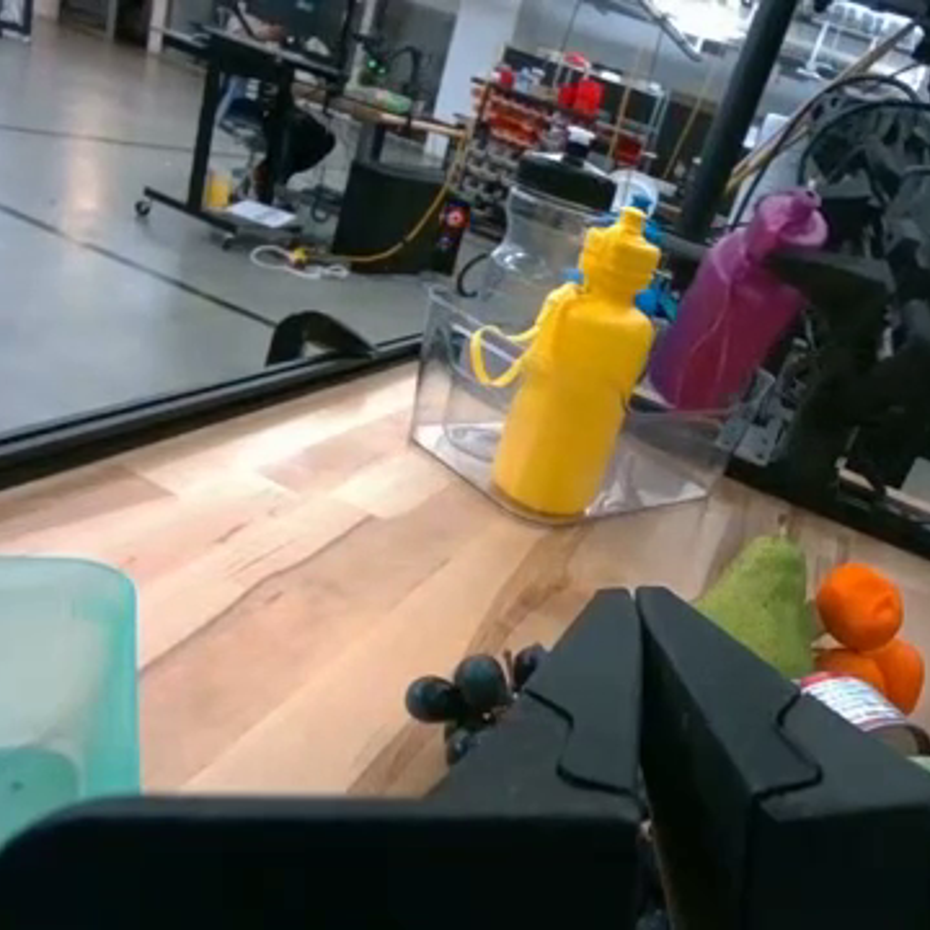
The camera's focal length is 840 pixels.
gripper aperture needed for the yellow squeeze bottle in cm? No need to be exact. 7
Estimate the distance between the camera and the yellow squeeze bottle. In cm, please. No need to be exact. 49
